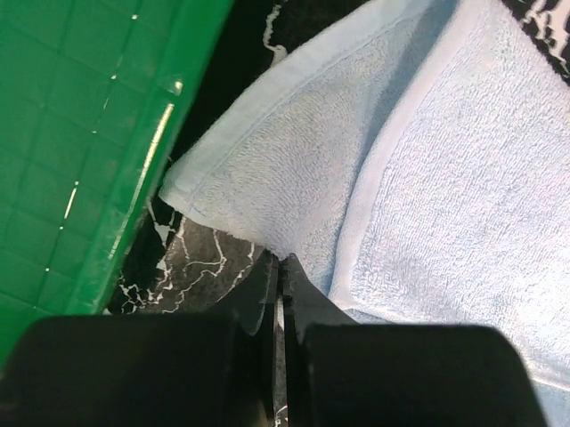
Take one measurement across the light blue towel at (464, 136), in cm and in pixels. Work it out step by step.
Physical size ≈ 15.3 cm
Opposite edges: (361, 312), (524, 35)
Size in pixels = √((524 - 361)² + (312 - 35)²) = 321 px
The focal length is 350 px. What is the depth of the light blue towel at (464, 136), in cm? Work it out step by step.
Distance from the camera = focal length · physical size / size in pixels = 350 · 15.3 / 321 = 16.7 cm
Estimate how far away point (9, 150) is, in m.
0.172
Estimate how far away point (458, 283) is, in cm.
19.5
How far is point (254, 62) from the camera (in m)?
0.161
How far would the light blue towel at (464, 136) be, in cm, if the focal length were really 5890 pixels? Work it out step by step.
Distance from the camera = focal length · physical size / size in pixels = 5890 · 15.3 / 321 = 280.7 cm
